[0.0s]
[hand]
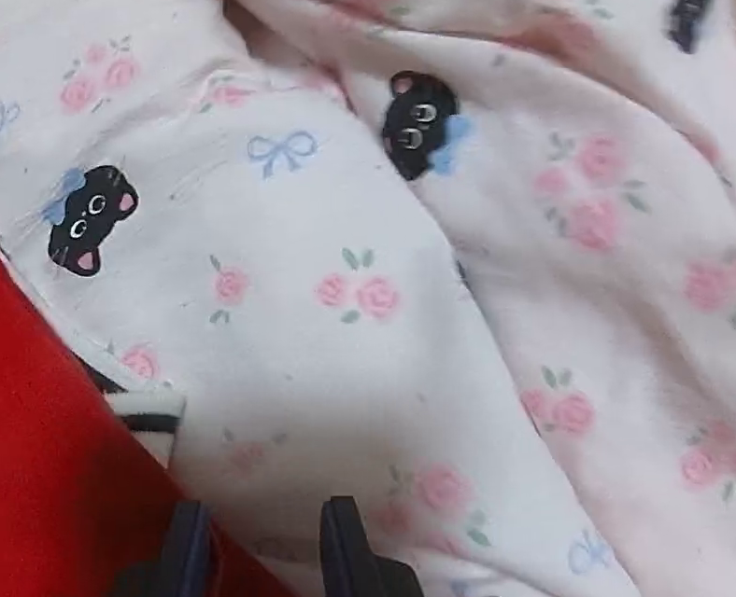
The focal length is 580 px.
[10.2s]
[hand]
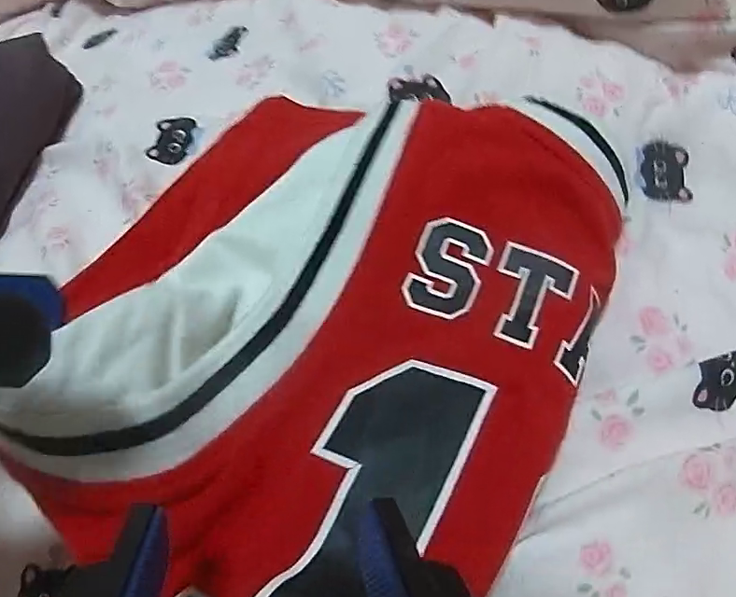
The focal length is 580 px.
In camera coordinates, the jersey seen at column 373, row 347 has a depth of 17.7 centimeters.
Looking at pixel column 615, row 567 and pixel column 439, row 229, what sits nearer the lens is pixel column 615, row 567.
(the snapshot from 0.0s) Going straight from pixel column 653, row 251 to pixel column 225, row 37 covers 16.9 centimeters.
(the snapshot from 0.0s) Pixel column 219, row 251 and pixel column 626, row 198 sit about 13.0 centimeters from each other.
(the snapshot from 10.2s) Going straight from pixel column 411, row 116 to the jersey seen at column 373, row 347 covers 9.3 centimeters.
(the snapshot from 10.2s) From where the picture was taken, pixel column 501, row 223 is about 19.0 centimeters away.
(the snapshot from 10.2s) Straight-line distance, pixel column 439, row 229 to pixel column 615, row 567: 12.0 centimeters.
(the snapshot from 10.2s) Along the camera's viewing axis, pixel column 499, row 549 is 14.2 centimeters out.
